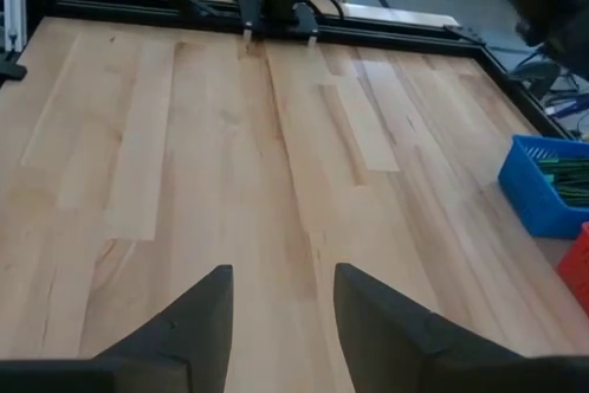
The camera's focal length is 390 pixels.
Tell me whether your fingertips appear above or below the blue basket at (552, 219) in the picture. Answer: In the picture, the fingertips are below the blue basket at (552, 219).
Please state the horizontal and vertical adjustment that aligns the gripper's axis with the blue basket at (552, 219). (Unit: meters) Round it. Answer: To center the blue basket at (552, 219) on the tool axis, the gripper moves 0.29 meters right and 0.08 meters down.
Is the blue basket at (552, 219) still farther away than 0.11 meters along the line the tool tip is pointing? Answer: yes
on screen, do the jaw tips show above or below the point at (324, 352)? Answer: The jaw tips appear above the point at (324, 352) in the image.
